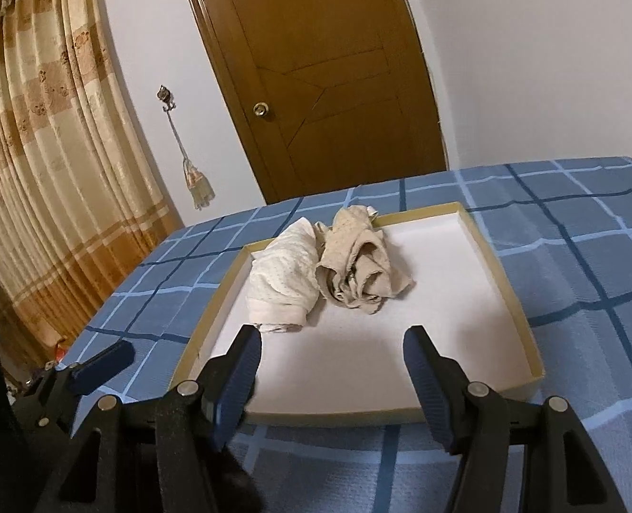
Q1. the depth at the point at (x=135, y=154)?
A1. 42.7 inches

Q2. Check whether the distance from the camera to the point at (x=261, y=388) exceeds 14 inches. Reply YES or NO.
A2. NO

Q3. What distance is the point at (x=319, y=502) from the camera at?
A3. 5.6 inches

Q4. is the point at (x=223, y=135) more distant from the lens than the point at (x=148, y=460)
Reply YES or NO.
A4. YES

